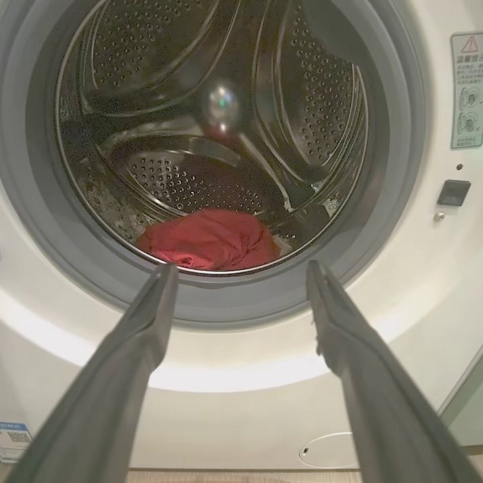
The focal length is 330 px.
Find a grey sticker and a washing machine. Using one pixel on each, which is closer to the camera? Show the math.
Grey sticker: pixel (469, 44), depth: about 21.4 cm
Washing machine: pixel (400, 125), depth: about 24.1 cm
Comparison: 21.4 < 24.1
Answer: grey sticker
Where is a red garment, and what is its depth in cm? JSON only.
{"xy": [215, 239], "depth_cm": 50.0}
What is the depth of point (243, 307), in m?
0.344
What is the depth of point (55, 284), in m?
0.312
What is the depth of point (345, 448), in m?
0.461
